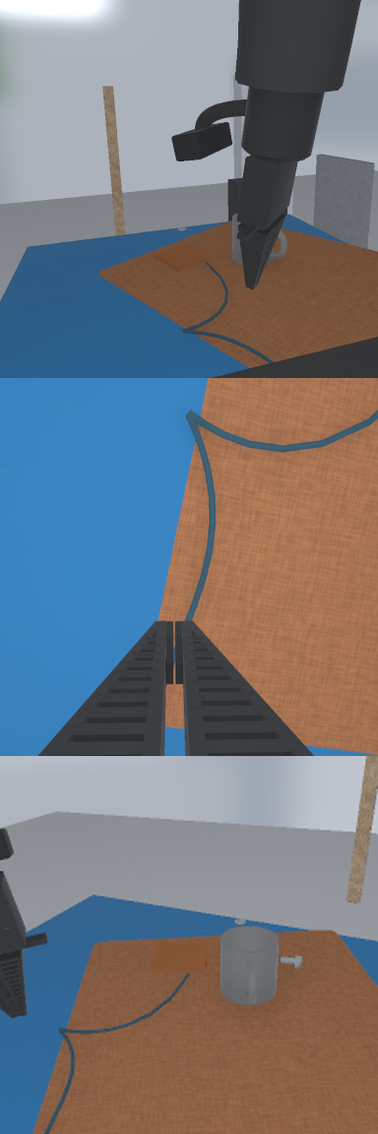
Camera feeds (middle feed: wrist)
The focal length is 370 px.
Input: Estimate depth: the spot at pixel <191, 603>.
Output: I'd say 23.4 cm.
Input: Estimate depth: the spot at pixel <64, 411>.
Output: I'd say 21.0 cm.
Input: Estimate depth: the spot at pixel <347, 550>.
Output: I'd say 24.5 cm.
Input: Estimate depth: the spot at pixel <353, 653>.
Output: I'd say 25.6 cm.
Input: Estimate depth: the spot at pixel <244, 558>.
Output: I'd say 23.6 cm.
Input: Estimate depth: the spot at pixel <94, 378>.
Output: I'd say 21.0 cm.
